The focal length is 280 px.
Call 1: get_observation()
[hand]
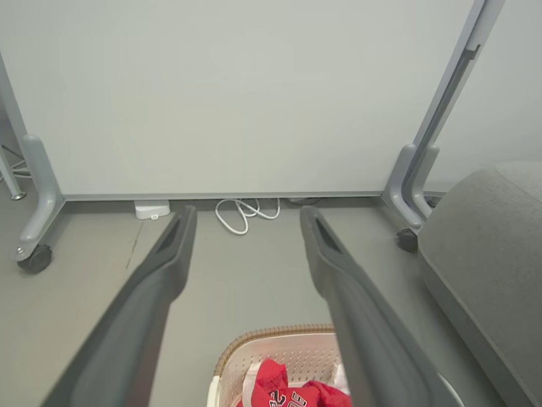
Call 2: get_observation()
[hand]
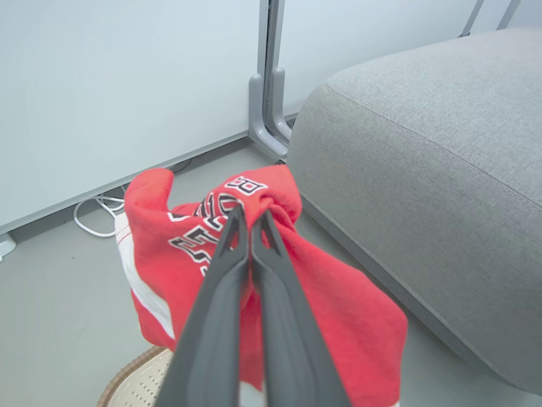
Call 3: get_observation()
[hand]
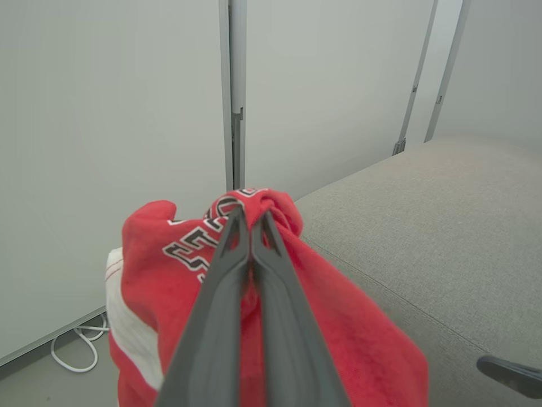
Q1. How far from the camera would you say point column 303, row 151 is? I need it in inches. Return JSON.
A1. {"result_in": 38.8}

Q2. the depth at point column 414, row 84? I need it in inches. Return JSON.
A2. {"result_in": 52.9}

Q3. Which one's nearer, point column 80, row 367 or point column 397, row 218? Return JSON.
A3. {"result": "point column 397, row 218"}

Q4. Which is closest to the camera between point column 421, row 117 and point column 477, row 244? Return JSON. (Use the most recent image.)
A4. {"result": "point column 477, row 244"}

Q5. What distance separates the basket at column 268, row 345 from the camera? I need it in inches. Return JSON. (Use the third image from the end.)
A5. {"result_in": 15.8}

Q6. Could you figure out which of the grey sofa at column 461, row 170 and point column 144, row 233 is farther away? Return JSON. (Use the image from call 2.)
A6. {"result": "grey sofa at column 461, row 170"}

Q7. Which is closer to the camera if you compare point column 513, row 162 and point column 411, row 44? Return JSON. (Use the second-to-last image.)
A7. {"result": "point column 513, row 162"}

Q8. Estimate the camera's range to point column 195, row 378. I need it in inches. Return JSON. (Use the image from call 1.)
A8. {"result_in": 18.3}

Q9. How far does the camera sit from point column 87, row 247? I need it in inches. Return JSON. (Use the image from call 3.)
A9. {"result_in": 22.9}

